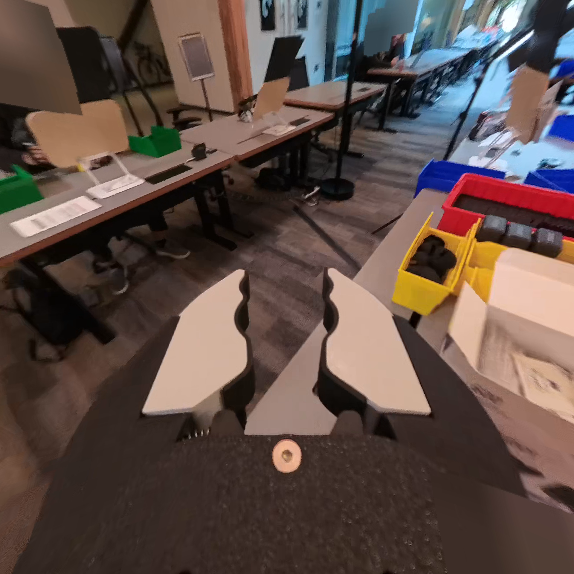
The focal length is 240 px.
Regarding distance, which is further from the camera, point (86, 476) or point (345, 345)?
point (345, 345)

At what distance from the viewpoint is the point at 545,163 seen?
46.23 inches

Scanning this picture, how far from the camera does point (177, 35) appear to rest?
4.639m

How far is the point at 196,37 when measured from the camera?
226.0 centimetres

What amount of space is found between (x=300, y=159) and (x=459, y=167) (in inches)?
79.30

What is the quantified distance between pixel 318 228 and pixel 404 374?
2.152 metres

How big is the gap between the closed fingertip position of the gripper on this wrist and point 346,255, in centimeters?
182.3

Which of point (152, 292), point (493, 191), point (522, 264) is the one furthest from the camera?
point (152, 292)

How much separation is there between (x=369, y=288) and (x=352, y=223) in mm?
1730

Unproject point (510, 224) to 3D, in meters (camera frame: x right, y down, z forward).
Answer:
(0.520, -0.145, 0.560)

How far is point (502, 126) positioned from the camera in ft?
4.892

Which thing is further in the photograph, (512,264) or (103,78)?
(103,78)

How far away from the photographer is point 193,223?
7.396ft

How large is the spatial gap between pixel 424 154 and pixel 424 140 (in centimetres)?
59.9

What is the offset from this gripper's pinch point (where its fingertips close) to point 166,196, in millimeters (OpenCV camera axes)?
(-639, -472, 1135)

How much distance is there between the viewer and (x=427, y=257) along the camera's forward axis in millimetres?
562

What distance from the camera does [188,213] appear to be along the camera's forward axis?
2.372 metres

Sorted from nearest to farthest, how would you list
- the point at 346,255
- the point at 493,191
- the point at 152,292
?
the point at 493,191 < the point at 152,292 < the point at 346,255

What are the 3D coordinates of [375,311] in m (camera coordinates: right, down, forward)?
(0.035, 0.010, 0.095)

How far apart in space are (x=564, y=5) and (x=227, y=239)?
1.925 meters

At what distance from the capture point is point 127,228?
3.888 feet

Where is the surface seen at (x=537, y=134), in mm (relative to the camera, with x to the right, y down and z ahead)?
(1005, -611, 964)

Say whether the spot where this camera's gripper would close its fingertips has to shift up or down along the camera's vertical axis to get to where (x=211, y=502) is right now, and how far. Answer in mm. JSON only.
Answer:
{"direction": "down", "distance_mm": 47}

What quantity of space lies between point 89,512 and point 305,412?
40.6cm

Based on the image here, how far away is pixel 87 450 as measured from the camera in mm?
54

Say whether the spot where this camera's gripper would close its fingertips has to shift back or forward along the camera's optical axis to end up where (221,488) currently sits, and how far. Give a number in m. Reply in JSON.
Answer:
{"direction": "back", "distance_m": 0.099}

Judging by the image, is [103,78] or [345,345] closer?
[345,345]
